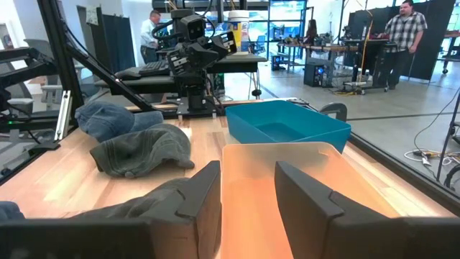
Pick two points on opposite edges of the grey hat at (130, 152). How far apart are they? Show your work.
True size ≈ 18.6 cm
Edge pixels: (94, 159), (189, 143)
Size in pixels = sqrt((189 - 94)^2 + (159 - 143)^2) = 96 px
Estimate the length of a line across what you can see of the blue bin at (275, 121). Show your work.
True size ≈ 27.6 cm
Edge pixels: (227, 118), (350, 130)
Size in pixels = sqrt((350 - 227)^2 + (130 - 118)^2) = 124 px
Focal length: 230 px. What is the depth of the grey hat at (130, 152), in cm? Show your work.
Distance from the camera = focal length * true size / size in pixels = 230 * 18.6 / 96 = 44.6 cm
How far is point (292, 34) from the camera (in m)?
4.627
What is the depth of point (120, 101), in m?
0.812
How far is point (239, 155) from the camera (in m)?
0.399
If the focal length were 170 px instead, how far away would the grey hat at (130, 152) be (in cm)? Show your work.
Distance from the camera = focal length * true size / size in pixels = 170 * 18.6 / 96 = 32.9 cm
